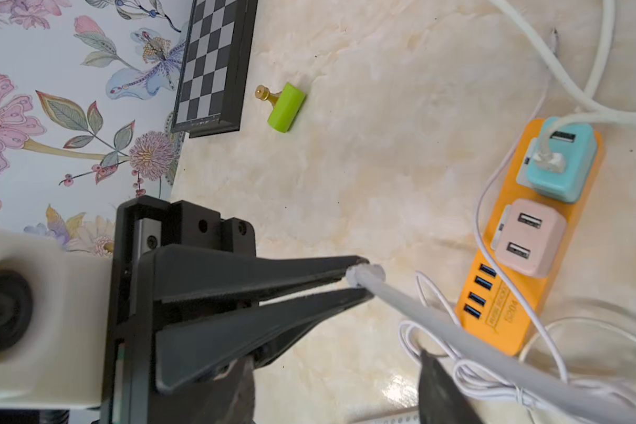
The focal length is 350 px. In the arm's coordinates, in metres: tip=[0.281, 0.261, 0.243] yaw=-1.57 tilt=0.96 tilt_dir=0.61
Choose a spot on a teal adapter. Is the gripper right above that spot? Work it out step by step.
Teal adapter: pixel (573, 140)
Going straight down, the gripper lands at: (520, 327)
Gap right in the picture ~ 0.050 m
Gap up in the picture ~ 0.102 m
Picture right, in the arm's axes = (cos(yaw), sin(yaw)) = (cos(-1.57), sin(-1.57)) = (0.001, -1.000)
Picture up, in the arm's axes = (-sin(yaw), cos(yaw)) = (1.000, 0.001)
Move = gap right * picture right + gap up * picture up = 0.050 * (0.001, -1.000) + 0.102 * (1.000, 0.001) = (0.102, -0.050) m
New position = tip + move = (0.281, 0.261) + (0.102, -0.050) = (0.383, 0.211) m
Distance to move = sqrt(0.102**2 + (-0.050)**2) = 0.114 m
Lined up (within 0.02 m)? 0.114 >= 0.02, so no
